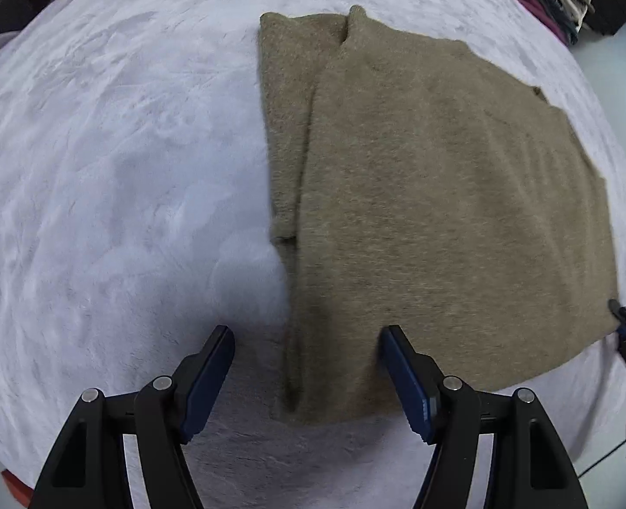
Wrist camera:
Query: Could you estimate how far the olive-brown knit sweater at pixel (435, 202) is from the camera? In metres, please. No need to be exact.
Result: 0.14 m
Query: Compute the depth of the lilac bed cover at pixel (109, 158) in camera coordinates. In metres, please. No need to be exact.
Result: 0.12 m
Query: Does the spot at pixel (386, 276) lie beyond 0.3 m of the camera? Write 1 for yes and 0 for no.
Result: 0
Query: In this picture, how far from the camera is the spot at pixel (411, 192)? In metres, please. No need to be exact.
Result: 0.14 m
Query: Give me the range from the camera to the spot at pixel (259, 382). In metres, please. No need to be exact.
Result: 0.12 m
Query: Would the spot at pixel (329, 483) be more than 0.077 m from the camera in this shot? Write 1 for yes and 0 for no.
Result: 1
